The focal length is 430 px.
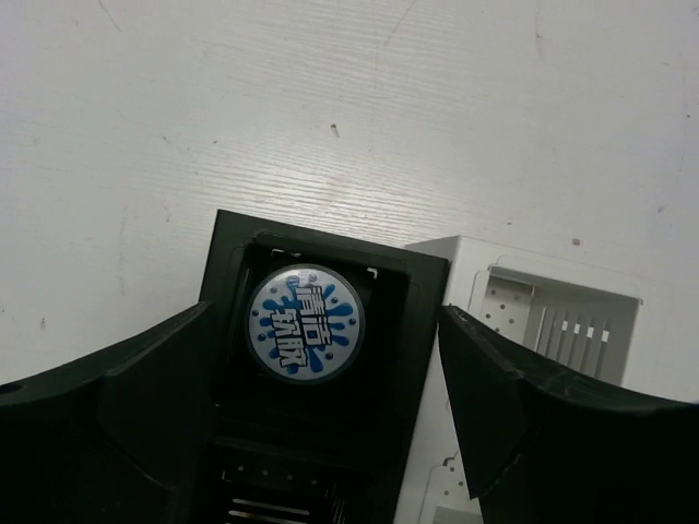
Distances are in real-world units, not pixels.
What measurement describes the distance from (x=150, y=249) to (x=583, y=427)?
1.022 ft

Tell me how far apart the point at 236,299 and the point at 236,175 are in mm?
152

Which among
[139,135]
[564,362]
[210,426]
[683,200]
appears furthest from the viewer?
[683,200]

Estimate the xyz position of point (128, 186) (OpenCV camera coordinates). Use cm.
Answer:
(-15.7, -5.9, 31.4)

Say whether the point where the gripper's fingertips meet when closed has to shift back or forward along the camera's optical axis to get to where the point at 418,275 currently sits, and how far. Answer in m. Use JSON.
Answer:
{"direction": "forward", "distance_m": 0.045}

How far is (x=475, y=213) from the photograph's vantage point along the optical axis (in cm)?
32.7

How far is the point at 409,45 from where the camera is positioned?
322 millimetres

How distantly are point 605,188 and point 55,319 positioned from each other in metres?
0.429

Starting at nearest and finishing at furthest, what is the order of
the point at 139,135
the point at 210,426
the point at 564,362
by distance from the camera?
the point at 210,426 → the point at 564,362 → the point at 139,135

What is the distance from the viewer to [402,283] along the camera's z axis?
198mm

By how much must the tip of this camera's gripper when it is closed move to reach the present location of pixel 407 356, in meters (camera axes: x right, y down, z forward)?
(0.036, 0.024, 0.045)

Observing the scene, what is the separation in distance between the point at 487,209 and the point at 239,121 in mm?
198

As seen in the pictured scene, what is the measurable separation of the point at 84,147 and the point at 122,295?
0.112 m

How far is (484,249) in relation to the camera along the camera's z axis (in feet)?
0.645

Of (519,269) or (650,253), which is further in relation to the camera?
(650,253)

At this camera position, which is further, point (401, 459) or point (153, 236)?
point (153, 236)

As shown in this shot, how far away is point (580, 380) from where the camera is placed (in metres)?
0.083

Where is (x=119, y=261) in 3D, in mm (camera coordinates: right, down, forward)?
(-163, -3, 314)

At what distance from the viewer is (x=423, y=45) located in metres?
0.323

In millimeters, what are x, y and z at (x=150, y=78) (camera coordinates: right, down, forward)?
(-141, -139, 314)

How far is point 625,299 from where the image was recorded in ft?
0.676

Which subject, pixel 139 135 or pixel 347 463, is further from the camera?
pixel 139 135

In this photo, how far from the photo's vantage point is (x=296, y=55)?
318mm

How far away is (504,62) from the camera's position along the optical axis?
1.070 ft

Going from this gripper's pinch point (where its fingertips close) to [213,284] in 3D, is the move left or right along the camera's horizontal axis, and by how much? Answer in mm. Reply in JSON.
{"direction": "left", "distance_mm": 51}

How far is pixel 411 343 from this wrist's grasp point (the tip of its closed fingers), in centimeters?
6.1

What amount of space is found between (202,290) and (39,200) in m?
0.209
